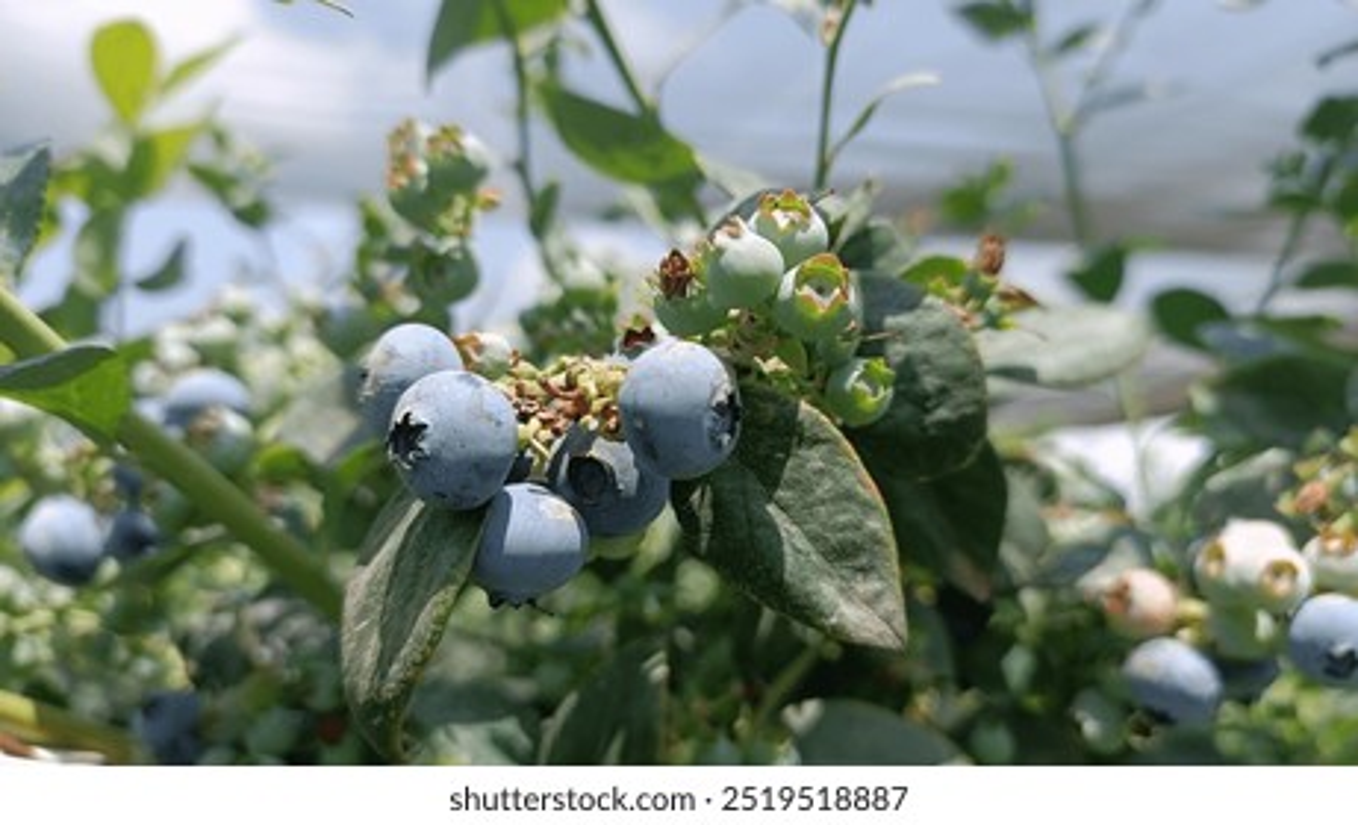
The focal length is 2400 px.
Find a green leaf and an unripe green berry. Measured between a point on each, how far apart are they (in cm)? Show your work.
Green leaf: at (402, 611), depth: about 28.4 cm
Unripe green berry: at (814, 299), depth: about 28.6 cm
Difference in the image plane: about 6.1 cm
Depth difference = 28.6 - 28.4 = 0.2 cm
Distance = sqrt(difference in the image plane^2 + depth difference^2) = sqrt(6.1^2 + 0.2^2) = 6.1 cm
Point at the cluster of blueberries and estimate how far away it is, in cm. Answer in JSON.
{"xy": [572, 472], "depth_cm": 28.4}
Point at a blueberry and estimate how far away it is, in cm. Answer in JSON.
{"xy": [455, 440], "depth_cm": 27.2}
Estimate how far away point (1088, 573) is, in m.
0.400
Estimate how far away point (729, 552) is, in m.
0.287
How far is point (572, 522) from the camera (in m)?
0.279
